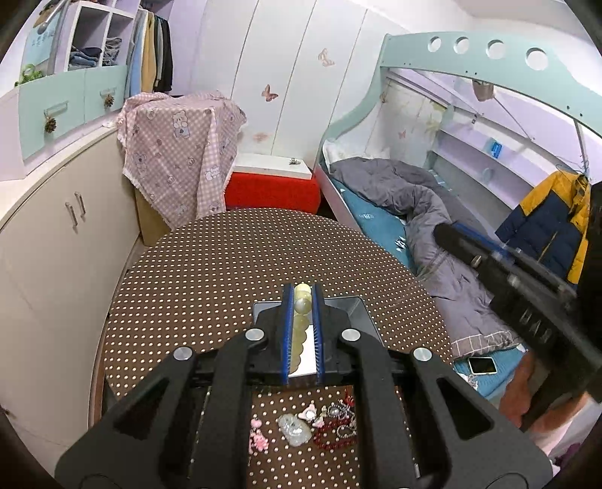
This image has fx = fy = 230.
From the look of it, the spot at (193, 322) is 0.27 m from the camera.
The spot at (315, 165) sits 1.87 m from the camera.
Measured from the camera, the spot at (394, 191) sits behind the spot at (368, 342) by 1.24 m.
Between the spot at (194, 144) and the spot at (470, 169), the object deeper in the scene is the spot at (470, 169).
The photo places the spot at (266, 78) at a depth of 1.38 m.
